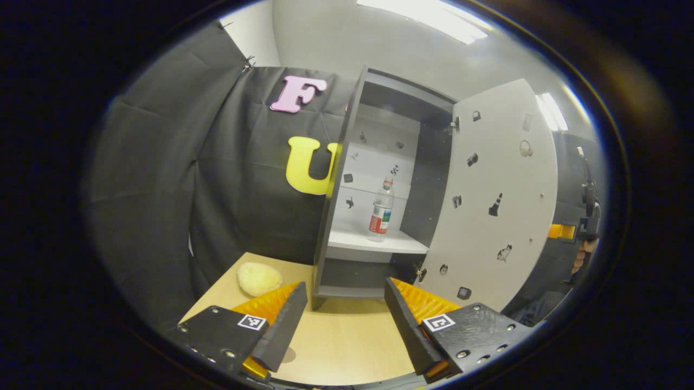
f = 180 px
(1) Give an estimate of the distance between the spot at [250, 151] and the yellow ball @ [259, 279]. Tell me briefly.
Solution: Around 69.5 cm, point to point.
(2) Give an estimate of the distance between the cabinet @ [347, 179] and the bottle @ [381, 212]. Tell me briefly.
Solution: Around 29.0 cm, point to point.
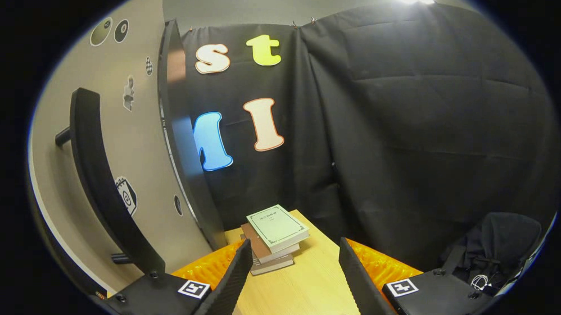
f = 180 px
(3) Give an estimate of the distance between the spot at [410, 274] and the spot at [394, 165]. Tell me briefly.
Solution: Around 71.4 cm, point to point.
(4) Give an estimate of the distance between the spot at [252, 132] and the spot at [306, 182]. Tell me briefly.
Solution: Around 42.2 cm, point to point.
